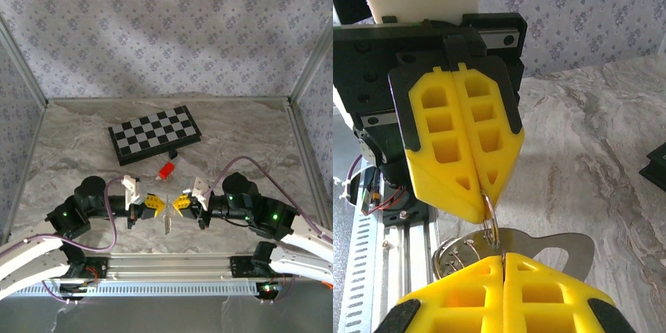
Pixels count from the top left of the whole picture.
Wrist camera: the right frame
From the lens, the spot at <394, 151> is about 15.1 in away.
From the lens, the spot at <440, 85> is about 4.5 in away.
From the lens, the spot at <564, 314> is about 2.3 in away.
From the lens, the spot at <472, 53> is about 4.9 in away.
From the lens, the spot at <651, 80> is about 25.7 in away.
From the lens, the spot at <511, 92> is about 4.8 in away.
